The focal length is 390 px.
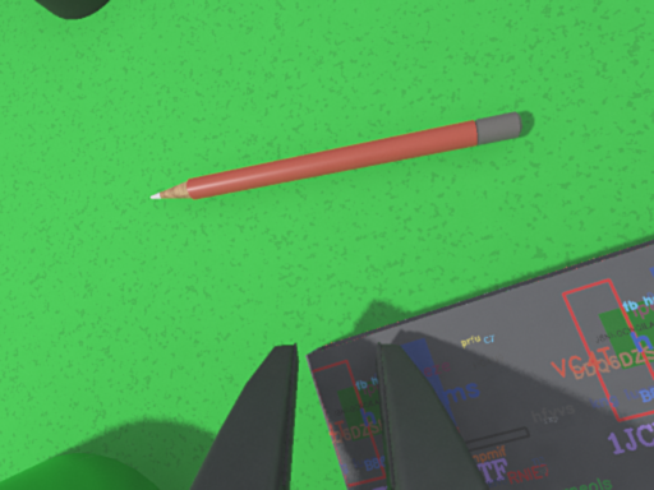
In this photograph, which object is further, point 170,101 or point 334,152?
point 170,101

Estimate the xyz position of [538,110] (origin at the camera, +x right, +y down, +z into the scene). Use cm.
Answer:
(6.8, -4.3, 12.5)

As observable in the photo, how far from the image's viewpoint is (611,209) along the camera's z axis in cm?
11.8

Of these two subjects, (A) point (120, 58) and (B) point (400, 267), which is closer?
(B) point (400, 267)

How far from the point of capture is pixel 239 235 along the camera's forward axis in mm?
147

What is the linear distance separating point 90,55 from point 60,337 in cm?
12.3

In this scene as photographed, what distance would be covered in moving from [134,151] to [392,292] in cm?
12.0

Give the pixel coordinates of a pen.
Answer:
(351, 157)

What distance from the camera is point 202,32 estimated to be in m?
0.159

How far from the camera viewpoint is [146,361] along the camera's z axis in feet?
0.496

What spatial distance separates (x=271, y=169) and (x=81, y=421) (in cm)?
12.7

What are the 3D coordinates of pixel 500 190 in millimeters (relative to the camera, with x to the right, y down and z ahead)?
(56, -18, 126)

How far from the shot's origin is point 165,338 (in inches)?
5.91

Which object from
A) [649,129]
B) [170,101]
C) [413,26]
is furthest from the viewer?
[170,101]

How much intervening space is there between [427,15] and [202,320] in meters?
0.138

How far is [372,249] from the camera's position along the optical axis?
0.134 metres

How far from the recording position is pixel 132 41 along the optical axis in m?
0.167

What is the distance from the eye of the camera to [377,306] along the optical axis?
5.19 inches
